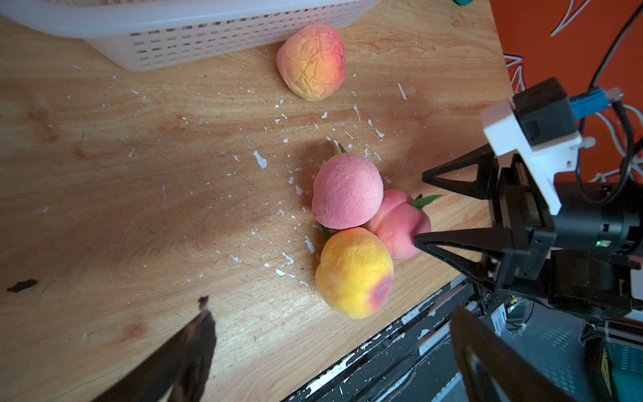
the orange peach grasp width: 2.8 inches
